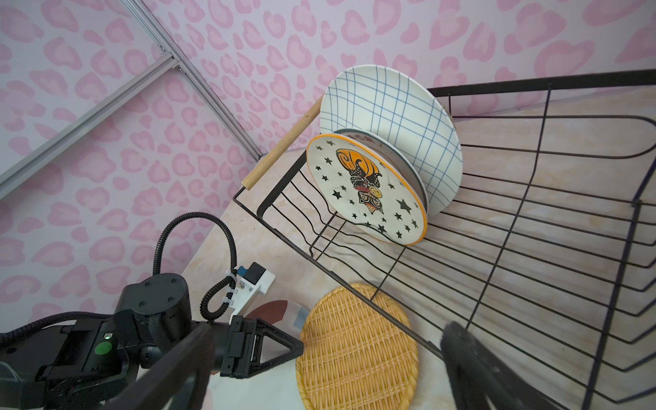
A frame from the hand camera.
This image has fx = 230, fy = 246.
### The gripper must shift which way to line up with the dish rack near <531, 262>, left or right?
right

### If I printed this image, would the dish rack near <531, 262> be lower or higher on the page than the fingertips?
higher

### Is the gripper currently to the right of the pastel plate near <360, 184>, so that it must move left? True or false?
false

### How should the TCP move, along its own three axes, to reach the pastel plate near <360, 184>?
58 mm right, 45 mm down, 271 mm forward

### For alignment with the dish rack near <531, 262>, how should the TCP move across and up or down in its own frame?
268 mm right, 106 mm down

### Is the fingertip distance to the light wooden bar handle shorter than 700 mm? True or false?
true

